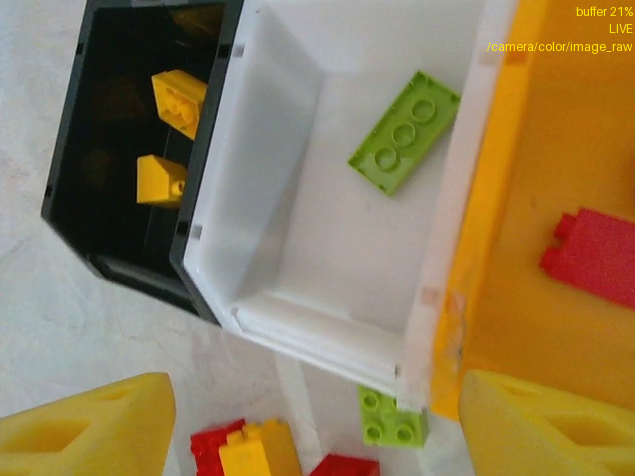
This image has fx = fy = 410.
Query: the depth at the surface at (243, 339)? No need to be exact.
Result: The z-distance from the camera to the surface at (243, 339) is 272 millimeters.
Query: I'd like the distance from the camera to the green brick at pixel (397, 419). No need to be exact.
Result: The green brick at pixel (397, 419) sits 207 millimeters from the camera.
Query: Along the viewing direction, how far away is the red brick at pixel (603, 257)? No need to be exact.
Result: Measured from the camera, the red brick at pixel (603, 257) is 162 millimeters away.
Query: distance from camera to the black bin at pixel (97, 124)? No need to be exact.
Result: From the lens, the black bin at pixel (97, 124) is about 257 millimeters away.
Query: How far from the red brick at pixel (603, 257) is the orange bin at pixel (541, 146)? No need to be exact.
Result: The orange bin at pixel (541, 146) and the red brick at pixel (603, 257) are 68 millimeters apart.
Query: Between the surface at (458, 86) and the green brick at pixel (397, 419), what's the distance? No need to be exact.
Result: The distance separating the surface at (458, 86) and the green brick at pixel (397, 419) is roughly 179 millimeters.
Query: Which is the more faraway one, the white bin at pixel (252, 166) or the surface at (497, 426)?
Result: Of the pair the white bin at pixel (252, 166) and the surface at (497, 426), the one farther out is the white bin at pixel (252, 166).
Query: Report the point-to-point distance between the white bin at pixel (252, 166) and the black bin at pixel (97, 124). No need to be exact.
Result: The vector from the white bin at pixel (252, 166) to the black bin at pixel (97, 124) has a length of 122 millimeters.
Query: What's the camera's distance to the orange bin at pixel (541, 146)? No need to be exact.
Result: The range from the camera to the orange bin at pixel (541, 146) is 203 millimeters.
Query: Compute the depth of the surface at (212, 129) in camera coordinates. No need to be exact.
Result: In camera coordinates, the surface at (212, 129) has a depth of 196 millimeters.
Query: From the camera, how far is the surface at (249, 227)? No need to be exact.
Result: From where the picture was taken, the surface at (249, 227) is about 221 millimeters away.
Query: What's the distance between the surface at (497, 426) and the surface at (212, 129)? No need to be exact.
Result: distance from the surface at (497, 426) to the surface at (212, 129) is roughly 171 millimeters
